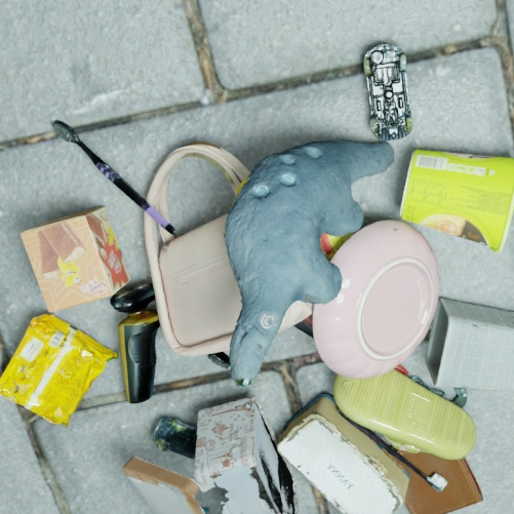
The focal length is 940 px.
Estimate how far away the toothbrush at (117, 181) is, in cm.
105.7
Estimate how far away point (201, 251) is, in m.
1.022
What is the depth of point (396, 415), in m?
1.123
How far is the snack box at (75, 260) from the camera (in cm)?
107.6
